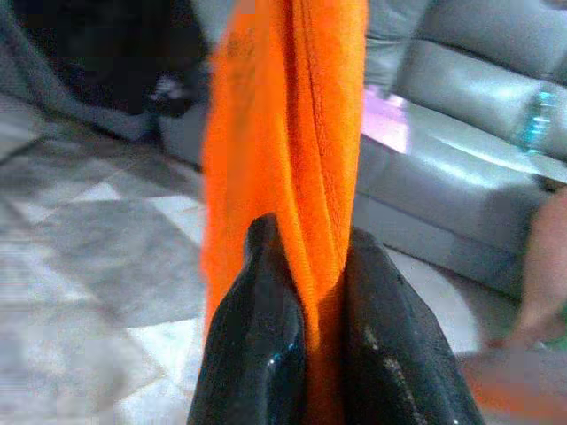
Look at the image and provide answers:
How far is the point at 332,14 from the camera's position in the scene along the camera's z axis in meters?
0.07

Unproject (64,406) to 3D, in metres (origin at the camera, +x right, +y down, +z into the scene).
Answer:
(-0.461, 0.404, 0.731)

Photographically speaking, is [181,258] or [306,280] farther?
[181,258]

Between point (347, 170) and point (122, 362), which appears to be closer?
point (347, 170)

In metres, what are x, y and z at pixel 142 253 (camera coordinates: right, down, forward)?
(-0.411, 0.119, 1.008)

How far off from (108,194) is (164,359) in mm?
567

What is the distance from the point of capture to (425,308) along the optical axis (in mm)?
61

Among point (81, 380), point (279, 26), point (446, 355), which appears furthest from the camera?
point (81, 380)

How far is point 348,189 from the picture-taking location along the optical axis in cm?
6.9

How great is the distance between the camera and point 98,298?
0.89 meters

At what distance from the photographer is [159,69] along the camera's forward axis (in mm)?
858

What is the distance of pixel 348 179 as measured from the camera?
0.225 ft

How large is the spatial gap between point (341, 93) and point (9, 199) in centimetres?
122.5

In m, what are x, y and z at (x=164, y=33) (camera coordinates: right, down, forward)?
(-0.285, -0.415, 0.822)

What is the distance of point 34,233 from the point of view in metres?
0.95

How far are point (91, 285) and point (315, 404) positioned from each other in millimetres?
991

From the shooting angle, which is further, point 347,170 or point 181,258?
point 181,258

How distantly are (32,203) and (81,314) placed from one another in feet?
1.30

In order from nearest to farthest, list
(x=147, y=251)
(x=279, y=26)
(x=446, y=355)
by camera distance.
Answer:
(x=446, y=355) < (x=279, y=26) < (x=147, y=251)

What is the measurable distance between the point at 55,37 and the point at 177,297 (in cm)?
68.4

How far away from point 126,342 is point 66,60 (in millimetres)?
674

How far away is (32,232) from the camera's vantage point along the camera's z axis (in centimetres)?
95.0

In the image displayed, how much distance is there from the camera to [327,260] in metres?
0.06
